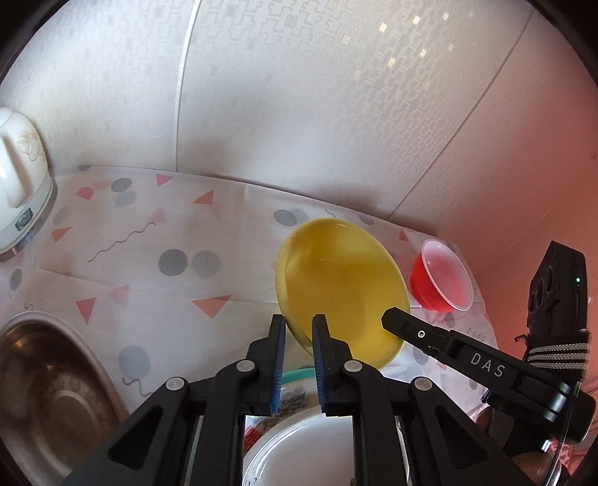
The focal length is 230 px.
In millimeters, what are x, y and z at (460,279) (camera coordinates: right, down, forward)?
(254, 28, 293)

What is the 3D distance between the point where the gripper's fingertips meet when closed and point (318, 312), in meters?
0.044

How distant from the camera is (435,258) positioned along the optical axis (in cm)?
30.9

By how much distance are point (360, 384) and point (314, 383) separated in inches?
3.90

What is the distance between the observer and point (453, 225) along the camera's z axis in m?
0.473

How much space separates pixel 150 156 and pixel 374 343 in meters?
0.346

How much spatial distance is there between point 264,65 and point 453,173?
0.368 meters

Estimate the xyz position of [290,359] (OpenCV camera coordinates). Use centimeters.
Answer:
(-0.6, 8.9, 19.3)

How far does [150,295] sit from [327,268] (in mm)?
163

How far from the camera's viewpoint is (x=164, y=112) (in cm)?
20.0

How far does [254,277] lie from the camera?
0.227 m

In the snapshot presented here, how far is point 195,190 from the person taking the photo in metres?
0.263

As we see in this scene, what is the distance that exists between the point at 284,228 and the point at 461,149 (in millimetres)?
338

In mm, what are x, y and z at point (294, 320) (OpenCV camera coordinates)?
(-2, 33, 125)

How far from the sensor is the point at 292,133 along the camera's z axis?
0.262 meters

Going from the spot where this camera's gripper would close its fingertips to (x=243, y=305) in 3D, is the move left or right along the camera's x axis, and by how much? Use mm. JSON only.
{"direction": "left", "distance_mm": 51}

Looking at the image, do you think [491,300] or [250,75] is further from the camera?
[491,300]

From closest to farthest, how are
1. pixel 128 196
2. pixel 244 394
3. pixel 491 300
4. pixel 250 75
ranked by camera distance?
pixel 244 394 → pixel 250 75 → pixel 128 196 → pixel 491 300

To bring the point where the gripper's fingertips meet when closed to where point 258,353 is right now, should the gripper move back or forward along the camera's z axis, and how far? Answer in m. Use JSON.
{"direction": "back", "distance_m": 0.041}

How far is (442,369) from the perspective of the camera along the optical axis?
23.9 centimetres

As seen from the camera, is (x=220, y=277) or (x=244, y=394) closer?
(x=244, y=394)

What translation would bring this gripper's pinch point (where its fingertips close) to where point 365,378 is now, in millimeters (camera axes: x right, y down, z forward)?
(24, 6, -60)

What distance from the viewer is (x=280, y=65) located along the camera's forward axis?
0.182 meters

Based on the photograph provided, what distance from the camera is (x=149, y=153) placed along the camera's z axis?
0.790 ft

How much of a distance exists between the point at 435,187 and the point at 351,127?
0.729 feet

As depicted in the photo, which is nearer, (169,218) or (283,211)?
(169,218)

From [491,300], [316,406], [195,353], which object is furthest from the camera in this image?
[491,300]
